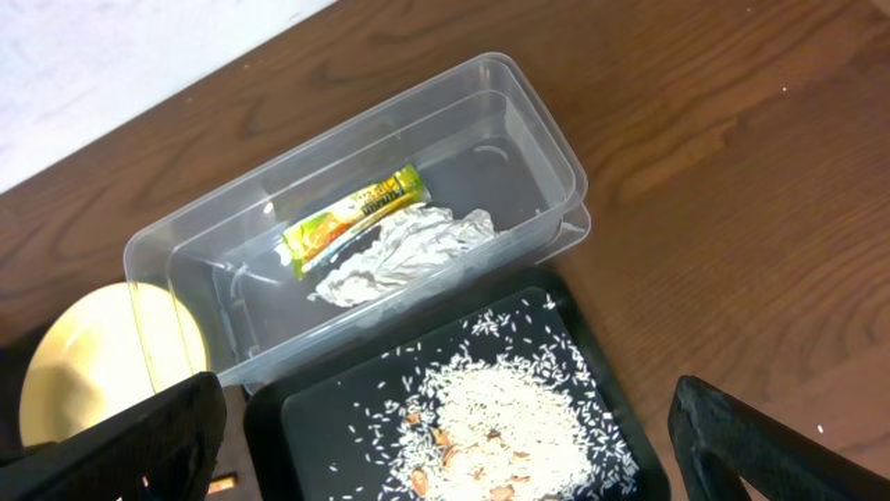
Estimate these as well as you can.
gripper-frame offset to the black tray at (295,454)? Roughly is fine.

Left: 0.12 meters, down: 0.24 meters, forward: 0.19 meters.

